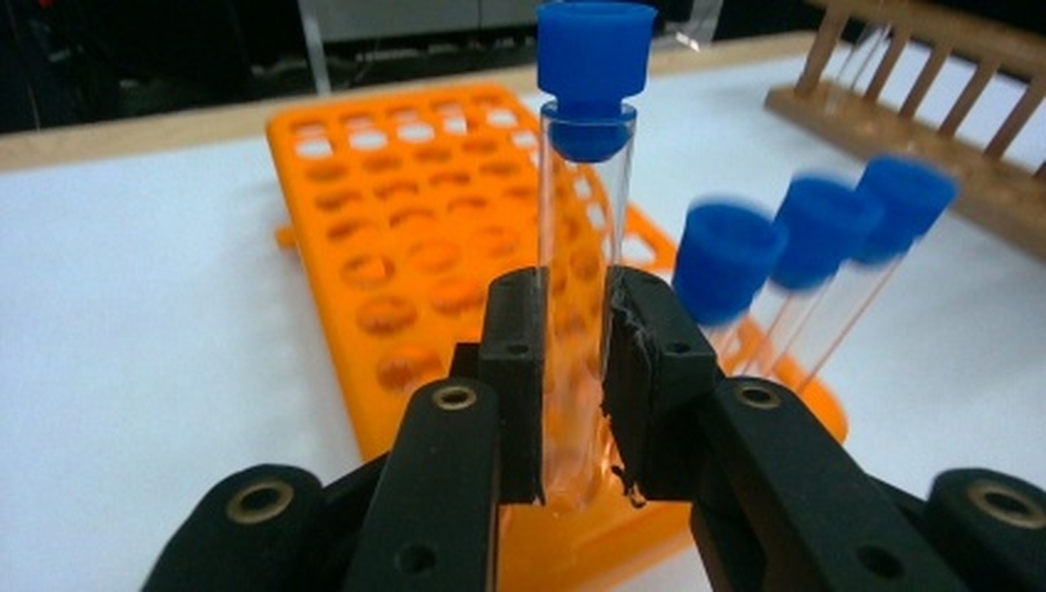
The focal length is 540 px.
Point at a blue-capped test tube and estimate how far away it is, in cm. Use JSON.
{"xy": [830, 215], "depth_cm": 9.3}
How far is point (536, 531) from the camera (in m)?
0.117
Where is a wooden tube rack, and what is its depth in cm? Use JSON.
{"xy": [844, 114], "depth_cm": 37.5}
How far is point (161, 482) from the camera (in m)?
0.170
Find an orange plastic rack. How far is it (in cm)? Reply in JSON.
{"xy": [408, 166], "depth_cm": 22.7}
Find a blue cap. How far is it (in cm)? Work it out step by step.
Location: (731, 245)
Edges: (681, 244), (760, 284)
Span in pixels = √((760 − 681)² + (284 − 244)²) = 89 px
Physical span ≈ 1.4 cm
Distance from the camera = focal length × physical span / span in pixels = 540 × 1.4 / 89 = 8.5 cm
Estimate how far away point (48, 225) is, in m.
0.260
